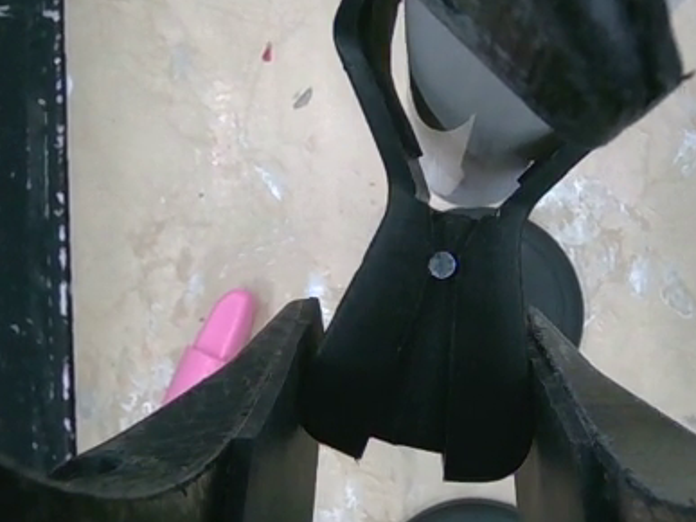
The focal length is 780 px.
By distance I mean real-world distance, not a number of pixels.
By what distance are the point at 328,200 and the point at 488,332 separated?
1.022 feet

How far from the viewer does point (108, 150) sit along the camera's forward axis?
460 mm

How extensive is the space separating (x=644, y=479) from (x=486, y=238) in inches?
2.54

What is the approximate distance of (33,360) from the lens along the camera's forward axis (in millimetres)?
453

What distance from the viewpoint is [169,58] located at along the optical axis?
0.458 m

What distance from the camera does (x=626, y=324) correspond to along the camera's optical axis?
39.3 cm

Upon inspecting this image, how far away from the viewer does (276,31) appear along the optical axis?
44.7 cm

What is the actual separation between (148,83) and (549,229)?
243 mm

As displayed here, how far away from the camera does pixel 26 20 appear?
0.475 meters

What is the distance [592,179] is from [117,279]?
0.876ft

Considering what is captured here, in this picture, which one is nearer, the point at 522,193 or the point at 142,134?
the point at 522,193

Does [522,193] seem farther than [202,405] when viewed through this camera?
Yes

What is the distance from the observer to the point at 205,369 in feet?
1.325

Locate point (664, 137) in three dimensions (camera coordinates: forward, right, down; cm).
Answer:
(39.8, 16.8, -6.5)

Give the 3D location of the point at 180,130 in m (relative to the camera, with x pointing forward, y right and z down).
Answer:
(0.453, -0.094, -0.075)

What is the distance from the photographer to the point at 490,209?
0.140 m

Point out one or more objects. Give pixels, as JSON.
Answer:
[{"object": "white handle", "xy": [461, 116]}]

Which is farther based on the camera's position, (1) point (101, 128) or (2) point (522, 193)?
(1) point (101, 128)
